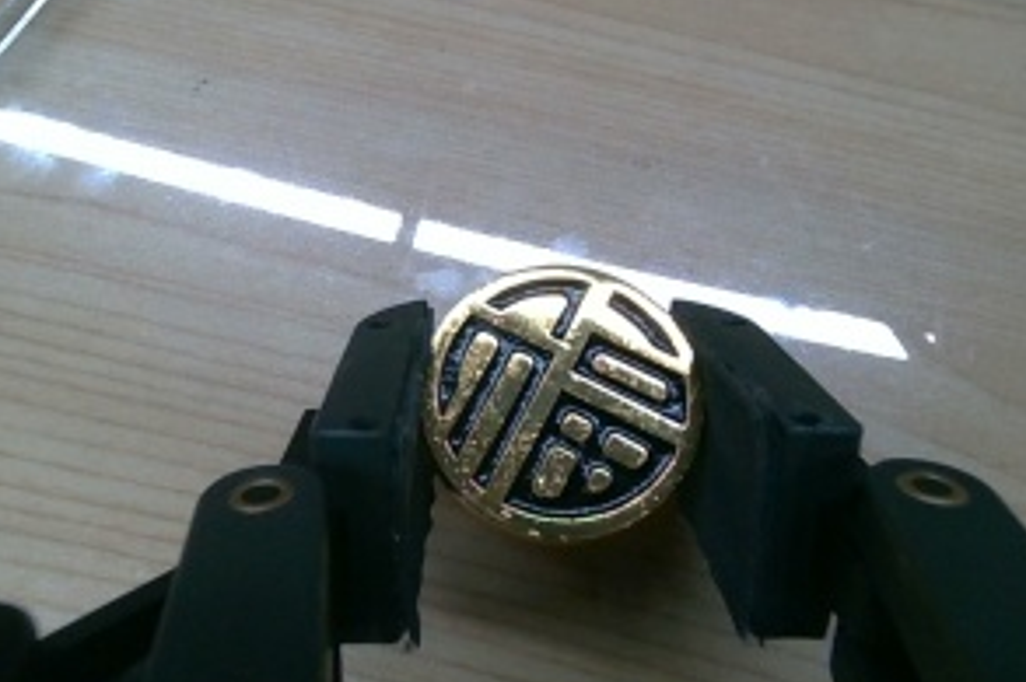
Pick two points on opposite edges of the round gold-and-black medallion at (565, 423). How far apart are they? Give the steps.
True span ≈ 3.0 cm
Edges: (565, 267), (565, 540)
Apparent span = 540 - 267 = 273 px
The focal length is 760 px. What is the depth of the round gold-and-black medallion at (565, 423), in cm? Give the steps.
Distance = focal length * true span / apparent span = 760 * 3.0 / 273 = 8.4 cm
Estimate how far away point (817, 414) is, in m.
0.070
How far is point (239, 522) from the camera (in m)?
0.064
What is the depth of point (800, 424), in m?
0.069
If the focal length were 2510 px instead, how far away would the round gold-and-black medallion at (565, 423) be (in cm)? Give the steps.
Distance = focal length * true span / apparent span = 2510 * 3.0 / 273 = 27.6 cm
